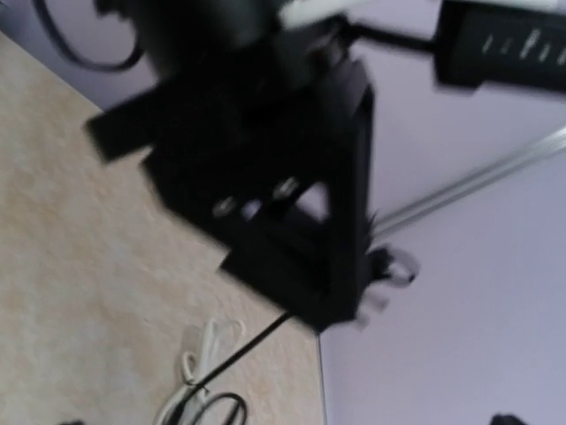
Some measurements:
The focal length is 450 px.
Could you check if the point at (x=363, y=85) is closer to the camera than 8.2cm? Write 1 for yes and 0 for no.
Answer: 0
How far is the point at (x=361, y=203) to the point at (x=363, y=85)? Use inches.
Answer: ~1.6in
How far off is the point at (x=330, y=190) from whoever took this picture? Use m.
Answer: ~0.121m
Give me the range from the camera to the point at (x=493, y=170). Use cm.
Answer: ~78.8cm
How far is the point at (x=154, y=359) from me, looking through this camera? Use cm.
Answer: ~49.4cm
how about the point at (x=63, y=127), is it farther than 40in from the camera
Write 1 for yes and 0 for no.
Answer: 0
